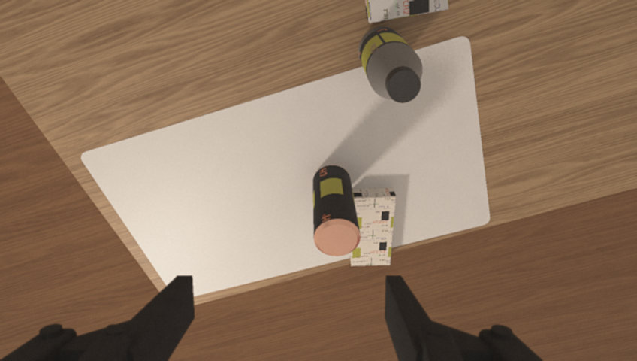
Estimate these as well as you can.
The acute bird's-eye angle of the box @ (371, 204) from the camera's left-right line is 89°.
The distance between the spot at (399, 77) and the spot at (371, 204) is 0.24 m.
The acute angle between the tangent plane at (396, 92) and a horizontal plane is 0°.
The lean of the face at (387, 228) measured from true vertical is 90°.
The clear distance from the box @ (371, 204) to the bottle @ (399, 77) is 0.17 m.
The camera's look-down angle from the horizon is 60°.
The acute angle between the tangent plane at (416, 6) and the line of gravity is 90°.
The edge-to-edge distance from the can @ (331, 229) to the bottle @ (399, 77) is 0.13 m.
